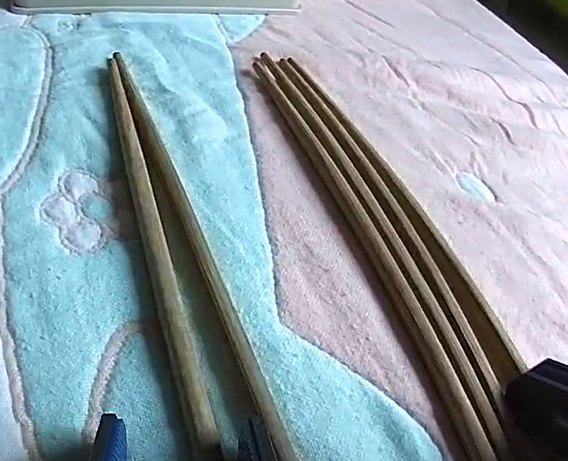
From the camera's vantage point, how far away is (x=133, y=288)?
0.16 m

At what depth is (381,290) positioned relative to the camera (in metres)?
0.18

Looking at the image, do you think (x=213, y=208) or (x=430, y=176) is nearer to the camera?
(x=213, y=208)

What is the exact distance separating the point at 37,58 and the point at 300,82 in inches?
5.24

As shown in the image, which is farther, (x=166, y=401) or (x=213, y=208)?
(x=213, y=208)

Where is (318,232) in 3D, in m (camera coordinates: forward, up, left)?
(0.193, 0.000, -0.012)

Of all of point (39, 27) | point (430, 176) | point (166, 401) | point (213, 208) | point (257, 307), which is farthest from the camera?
point (39, 27)

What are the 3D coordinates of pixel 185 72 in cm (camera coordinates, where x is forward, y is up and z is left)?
(25.6, 8.0, 4.6)

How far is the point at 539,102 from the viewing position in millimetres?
359

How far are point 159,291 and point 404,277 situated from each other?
0.09 metres

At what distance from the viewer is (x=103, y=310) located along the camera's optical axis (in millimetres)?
147

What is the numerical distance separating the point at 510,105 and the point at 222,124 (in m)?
0.21

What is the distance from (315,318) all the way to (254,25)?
222 millimetres

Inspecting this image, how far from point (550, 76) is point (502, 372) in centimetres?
36.0

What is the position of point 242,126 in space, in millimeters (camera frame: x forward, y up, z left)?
(232, 46, 17)

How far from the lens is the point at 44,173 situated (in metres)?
0.18

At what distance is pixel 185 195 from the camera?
0.18 m

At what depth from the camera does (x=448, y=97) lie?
0.31 metres

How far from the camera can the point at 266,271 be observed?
174mm

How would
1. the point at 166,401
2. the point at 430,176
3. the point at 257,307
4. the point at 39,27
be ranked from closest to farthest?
the point at 166,401, the point at 257,307, the point at 430,176, the point at 39,27

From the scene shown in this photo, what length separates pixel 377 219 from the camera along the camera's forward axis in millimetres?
199

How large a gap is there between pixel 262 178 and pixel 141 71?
91 millimetres

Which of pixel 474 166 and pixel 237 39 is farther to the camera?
pixel 237 39
